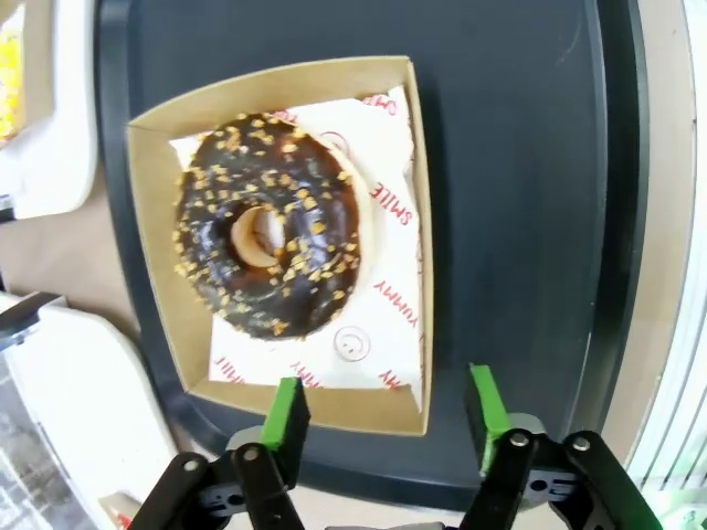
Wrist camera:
**Question:** Distance of the spot at (559, 286) from the lens in cm? Leave out the unit.
**Answer:** 15.7

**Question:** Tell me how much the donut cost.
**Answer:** I can't tell the donut's price from this photo.

**Question:** Please report the distance between the lens and the spot at (401, 201). (in cm) Leave out the unit.
**Answer:** 15.9

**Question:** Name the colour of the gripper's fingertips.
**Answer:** Bright green.

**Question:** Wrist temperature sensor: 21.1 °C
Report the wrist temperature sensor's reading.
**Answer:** The wrist temperature sensor reads 21.1 °C.

**Question:** is the camera less than 6.1 cm away from the black tray at (519, 166)
True or false?
**Answer:** False

**Question:** Any idea how far the spot at (559, 286) is from the black tray at (519, 166) in cm? Leave out the unit.
**Answer:** 5.4

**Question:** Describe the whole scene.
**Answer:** A chocolate-glazed donut topped with chopped golden bits sits on printed paper in an open cardboard box, which rests on a dark tray. Two black gripper fingers with green tips reach in from the bottom edge. Parts of white containers or trays are visible on the left.

